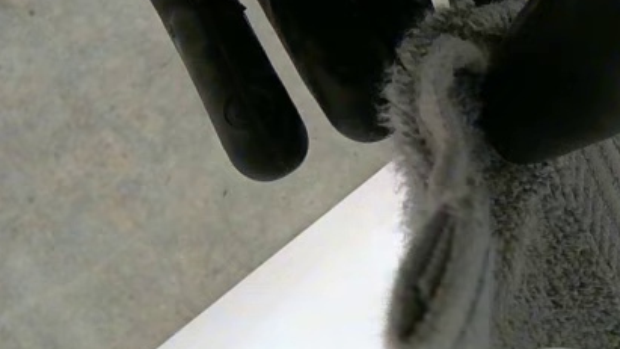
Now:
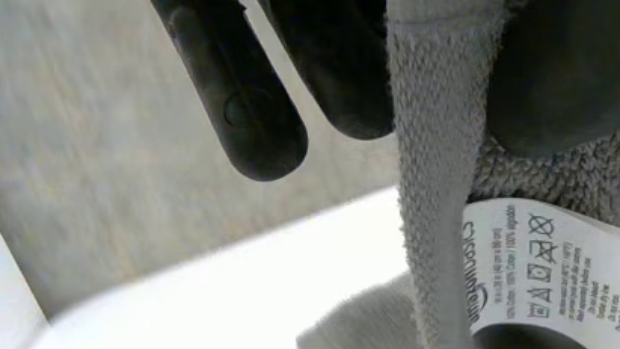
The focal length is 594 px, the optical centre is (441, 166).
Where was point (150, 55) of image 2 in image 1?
[27, 201]
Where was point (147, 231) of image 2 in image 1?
out of view
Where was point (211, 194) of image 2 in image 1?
[132, 302]
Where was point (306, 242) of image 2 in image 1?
[231, 317]
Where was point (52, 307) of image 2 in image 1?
out of view
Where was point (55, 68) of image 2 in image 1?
out of view
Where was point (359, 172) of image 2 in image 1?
[262, 236]
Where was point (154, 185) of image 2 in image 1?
[74, 314]
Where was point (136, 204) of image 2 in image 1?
[63, 337]
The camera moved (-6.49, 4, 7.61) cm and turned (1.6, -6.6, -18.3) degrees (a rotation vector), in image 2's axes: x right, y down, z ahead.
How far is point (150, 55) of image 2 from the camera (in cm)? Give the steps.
In image 1: (27, 201)
Lens distortion: small
Corrected for the turn = (27, 201) rotated by (-1.6, 6.6, 18.3) degrees = (127, 102)
Disparity in y = 102 - 55 = 47 px
Pixels from centre = 102 - 166 = -64 px
Depth = (focal length * move down - pixels from centre * move ahead) / disparity = (594 * 4 - (-64) * 7.61) / 47 = (2376 - (-487.04)) / 47 = 2863.04 / 47 = 60.9 cm
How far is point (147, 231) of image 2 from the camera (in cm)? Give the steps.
In image 1: out of view, so can't triangulate
Depth ~ 63.1 cm
